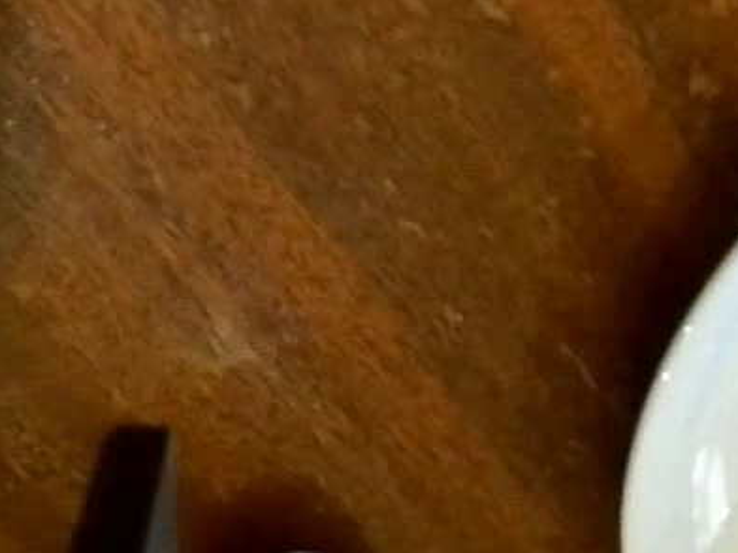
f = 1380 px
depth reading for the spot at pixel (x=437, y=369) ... 32 centimeters.
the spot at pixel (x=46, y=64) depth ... 26 centimeters.
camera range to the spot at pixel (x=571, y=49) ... 29 centimeters.
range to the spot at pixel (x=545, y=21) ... 29 centimeters.
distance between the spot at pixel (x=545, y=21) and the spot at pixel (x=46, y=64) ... 10 centimeters.
